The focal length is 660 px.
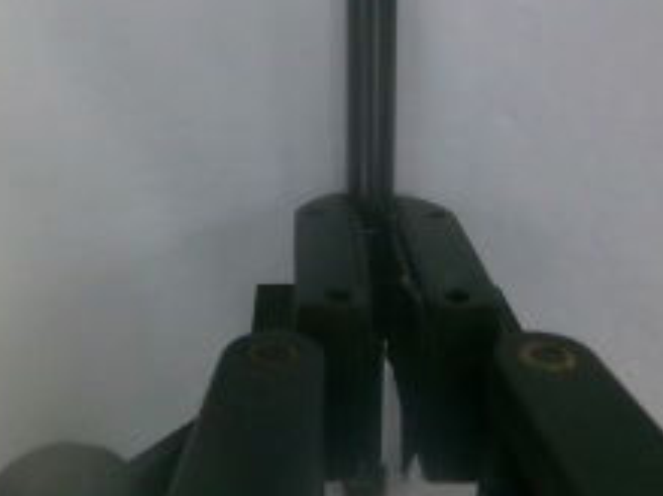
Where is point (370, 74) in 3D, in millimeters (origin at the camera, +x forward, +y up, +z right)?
(100, 27, 6)

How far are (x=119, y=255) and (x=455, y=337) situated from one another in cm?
6.3

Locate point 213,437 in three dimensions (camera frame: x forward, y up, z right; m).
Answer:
(0.058, -0.016, -0.010)

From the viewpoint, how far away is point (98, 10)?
0.100 meters

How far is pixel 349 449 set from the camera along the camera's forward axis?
0.257 feet

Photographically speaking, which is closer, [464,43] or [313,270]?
[313,270]

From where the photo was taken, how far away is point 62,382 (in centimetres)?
11.6

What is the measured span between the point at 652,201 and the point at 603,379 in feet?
0.174

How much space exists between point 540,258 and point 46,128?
0.084 m

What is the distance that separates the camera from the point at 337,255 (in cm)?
8.0

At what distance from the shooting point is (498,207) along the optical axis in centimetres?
10.8

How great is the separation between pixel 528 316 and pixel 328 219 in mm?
44

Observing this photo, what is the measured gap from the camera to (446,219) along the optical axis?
0.092 metres

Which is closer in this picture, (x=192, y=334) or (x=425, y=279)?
(x=425, y=279)

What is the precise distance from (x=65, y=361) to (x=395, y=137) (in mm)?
69

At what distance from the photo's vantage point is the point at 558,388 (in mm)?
65

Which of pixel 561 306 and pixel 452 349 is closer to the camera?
pixel 452 349

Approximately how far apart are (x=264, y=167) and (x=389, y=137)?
0.069ft

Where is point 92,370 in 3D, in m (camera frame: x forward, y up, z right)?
(0.115, -0.021, -0.042)

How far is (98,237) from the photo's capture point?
10.9cm

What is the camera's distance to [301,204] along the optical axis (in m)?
0.108
